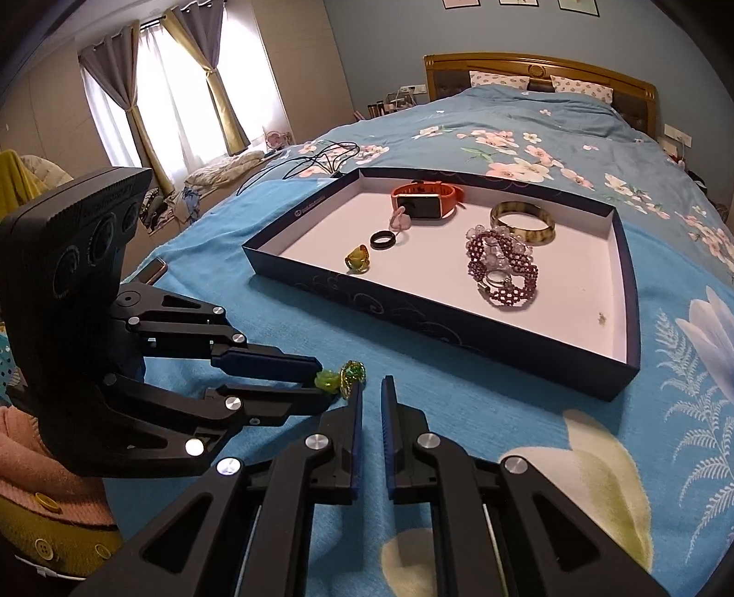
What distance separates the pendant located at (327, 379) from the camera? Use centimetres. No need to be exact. 14
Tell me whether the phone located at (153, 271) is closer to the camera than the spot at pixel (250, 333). no
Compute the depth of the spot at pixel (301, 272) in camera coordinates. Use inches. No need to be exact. 8
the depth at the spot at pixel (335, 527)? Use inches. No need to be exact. 4
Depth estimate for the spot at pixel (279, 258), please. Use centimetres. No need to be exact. 21
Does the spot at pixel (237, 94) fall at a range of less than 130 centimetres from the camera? no
